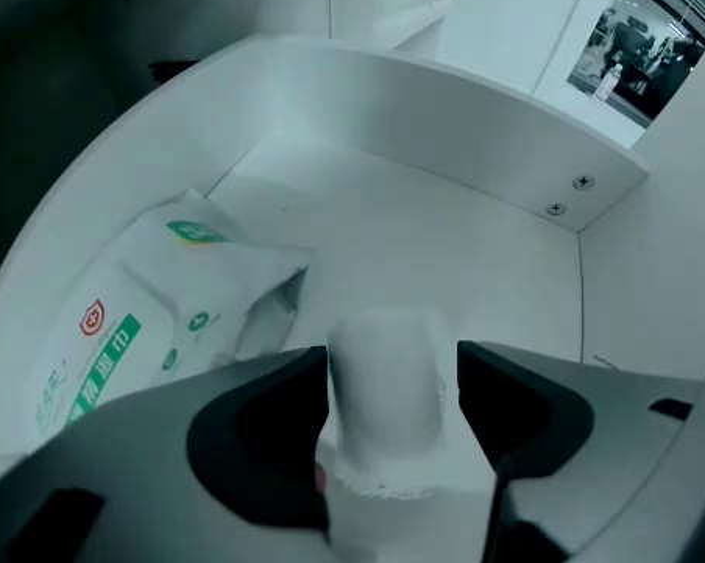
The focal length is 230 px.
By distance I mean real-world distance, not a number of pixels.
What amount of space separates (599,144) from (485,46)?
0.92 meters

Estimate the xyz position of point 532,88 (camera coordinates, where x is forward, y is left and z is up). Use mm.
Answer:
(538, -674, 714)

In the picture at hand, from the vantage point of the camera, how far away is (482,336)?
0.13 metres

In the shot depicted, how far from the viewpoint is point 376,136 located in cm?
15.5

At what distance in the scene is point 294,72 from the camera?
133 millimetres

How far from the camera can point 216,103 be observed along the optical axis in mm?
126

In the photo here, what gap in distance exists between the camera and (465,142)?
0.13 metres

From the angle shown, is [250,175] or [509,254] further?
[250,175]

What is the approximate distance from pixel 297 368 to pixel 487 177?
168 mm

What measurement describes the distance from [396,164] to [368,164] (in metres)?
0.02

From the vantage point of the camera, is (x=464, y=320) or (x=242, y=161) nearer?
(x=464, y=320)

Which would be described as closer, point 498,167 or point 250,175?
point 498,167

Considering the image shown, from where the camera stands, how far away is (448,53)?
1.892 ft

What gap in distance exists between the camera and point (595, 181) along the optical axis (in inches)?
3.84

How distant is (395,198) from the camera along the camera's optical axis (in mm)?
160

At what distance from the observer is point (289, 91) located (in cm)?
14.9

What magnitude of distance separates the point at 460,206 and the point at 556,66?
980 mm

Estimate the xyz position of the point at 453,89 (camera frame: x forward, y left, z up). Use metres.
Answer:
(0.101, -0.057, 0.112)

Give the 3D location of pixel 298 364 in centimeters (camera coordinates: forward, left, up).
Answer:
(7.4, 1.7, -2.6)

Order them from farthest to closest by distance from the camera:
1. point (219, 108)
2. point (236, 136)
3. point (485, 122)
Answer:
point (236, 136) > point (219, 108) > point (485, 122)

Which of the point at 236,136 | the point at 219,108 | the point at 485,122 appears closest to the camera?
the point at 485,122

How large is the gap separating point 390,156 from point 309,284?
11.6 cm

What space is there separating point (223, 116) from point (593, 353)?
1.004 ft
